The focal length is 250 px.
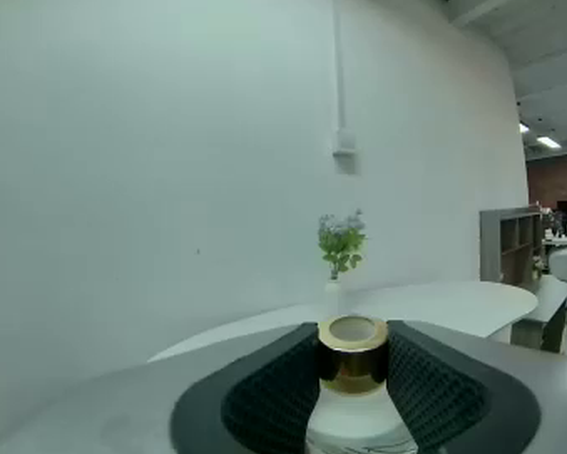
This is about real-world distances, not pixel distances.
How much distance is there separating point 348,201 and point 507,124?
160.6 centimetres

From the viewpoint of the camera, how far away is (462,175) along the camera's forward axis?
3.658 feet

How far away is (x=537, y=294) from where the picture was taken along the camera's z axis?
3.612 ft

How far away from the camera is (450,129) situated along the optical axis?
1080mm

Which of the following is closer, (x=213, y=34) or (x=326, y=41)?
(x=213, y=34)

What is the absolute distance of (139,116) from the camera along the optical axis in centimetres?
67.8

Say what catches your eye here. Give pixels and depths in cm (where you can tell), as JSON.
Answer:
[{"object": "small white bottle", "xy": [357, 434]}, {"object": "table", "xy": [475, 305], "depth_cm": 61.2}]

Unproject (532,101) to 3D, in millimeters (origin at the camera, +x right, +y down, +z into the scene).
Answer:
(3336, -1706, 2126)

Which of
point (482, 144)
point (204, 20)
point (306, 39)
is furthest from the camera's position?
point (482, 144)

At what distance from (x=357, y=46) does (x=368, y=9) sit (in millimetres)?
274

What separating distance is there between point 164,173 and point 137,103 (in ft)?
0.74

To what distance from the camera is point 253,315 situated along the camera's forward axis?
2.639 ft

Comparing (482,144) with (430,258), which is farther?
(482,144)

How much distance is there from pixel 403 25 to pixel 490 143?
942 mm

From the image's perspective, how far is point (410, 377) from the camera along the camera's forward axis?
8.2 cm

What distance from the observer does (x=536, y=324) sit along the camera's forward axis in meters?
0.84

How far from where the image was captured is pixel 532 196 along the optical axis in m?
3.62

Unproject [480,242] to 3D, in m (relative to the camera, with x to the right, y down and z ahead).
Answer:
(1.116, 0.112, 1.169)
